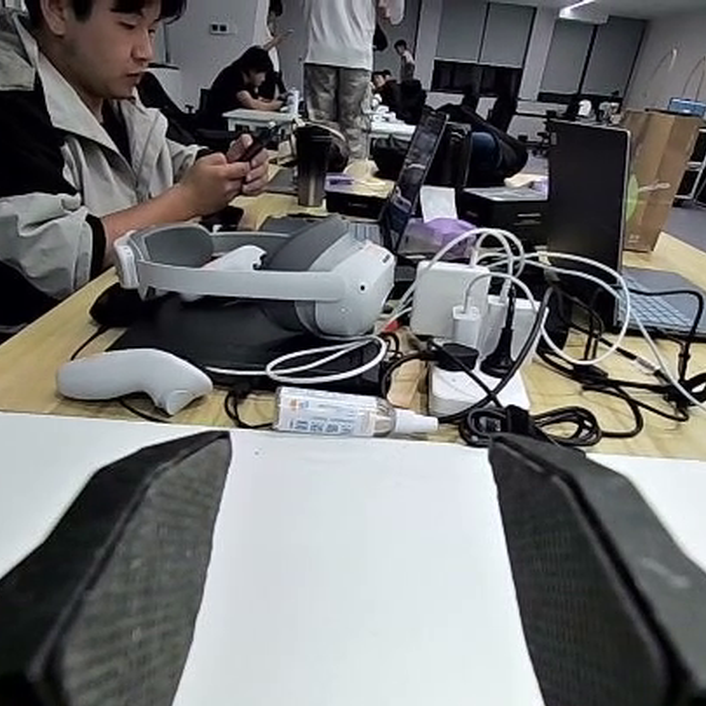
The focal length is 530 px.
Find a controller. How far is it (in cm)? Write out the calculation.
Pixel: (107, 375)
Endpoints: (65, 366), (212, 389)
Apparent size = sqrt((212 - 65)^2 + (389 - 366)^2) = 149 px
Actual size ≈ 12.7 cm
Distance = focal length * actual size / apparent size = 530 * 12.7 / 149 = 45.2 cm
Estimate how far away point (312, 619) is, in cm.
29.8
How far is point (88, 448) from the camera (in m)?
0.408
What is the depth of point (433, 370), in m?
0.531
